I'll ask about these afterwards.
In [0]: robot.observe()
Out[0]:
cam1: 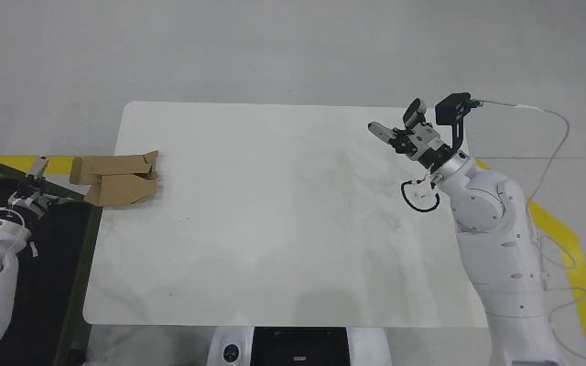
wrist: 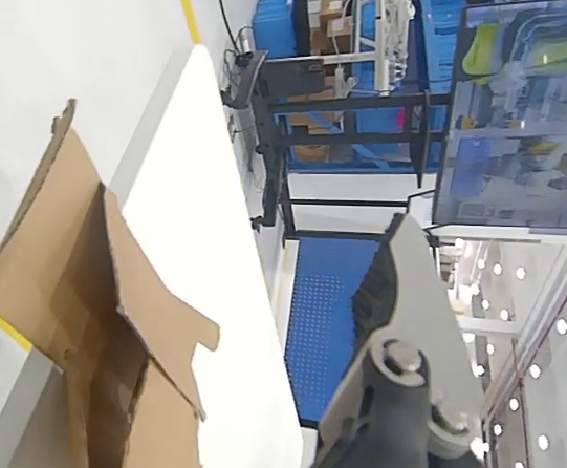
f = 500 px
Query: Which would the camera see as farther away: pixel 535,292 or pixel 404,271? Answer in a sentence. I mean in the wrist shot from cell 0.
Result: Of pixel 535,292 and pixel 404,271, the more distant from the viewpoint is pixel 535,292.
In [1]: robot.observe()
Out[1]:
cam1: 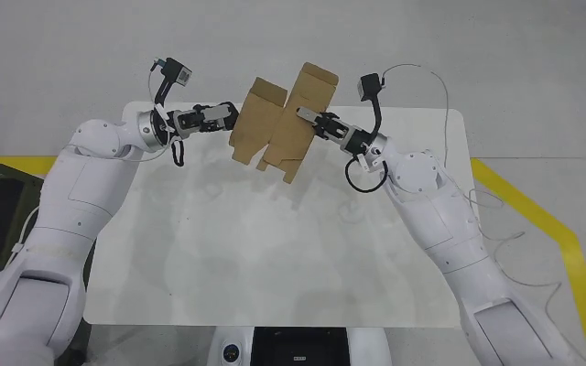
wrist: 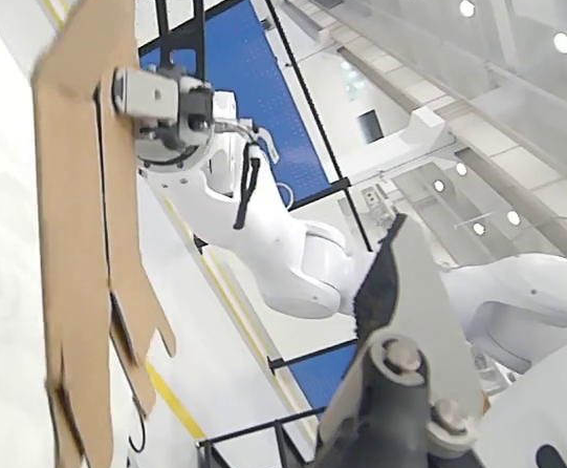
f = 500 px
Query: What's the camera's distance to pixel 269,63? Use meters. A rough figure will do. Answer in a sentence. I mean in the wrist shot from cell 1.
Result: Pixel 269,63 lies at roughly 3.0 metres from the camera.
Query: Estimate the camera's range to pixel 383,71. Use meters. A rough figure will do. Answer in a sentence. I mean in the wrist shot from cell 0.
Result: The distance between the lens and pixel 383,71 is 3.0 metres.
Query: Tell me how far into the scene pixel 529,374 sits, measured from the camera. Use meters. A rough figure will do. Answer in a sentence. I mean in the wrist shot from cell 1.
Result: The distance from the camera to pixel 529,374 comes out to 0.6 metres.
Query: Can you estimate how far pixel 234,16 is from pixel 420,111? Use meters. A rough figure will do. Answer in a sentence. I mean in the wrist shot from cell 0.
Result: The estimated distance from pixel 234,16 to pixel 420,111 is 1.1 metres.
